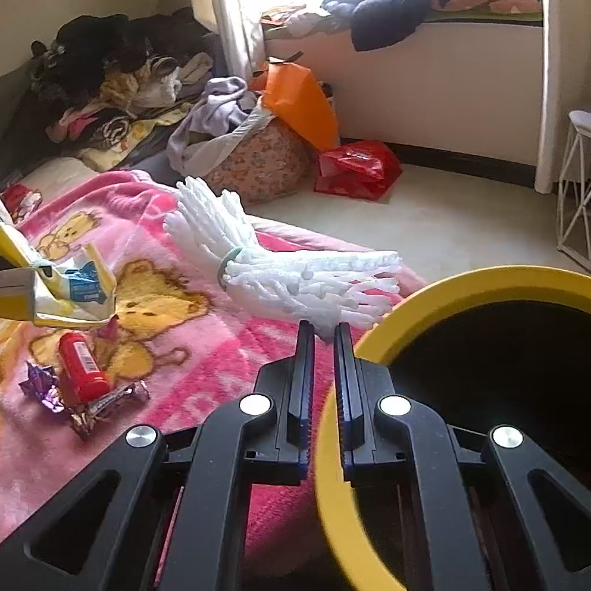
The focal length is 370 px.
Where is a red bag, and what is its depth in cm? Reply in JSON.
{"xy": [356, 168], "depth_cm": 143.9}
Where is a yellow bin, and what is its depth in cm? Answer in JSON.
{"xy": [534, 281], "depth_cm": 24.4}
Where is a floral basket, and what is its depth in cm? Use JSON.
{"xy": [260, 162], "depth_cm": 144.6}
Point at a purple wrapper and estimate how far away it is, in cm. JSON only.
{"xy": [41, 385], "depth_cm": 23.2}
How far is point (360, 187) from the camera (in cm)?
144.9
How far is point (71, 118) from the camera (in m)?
1.323
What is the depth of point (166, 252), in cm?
40.9
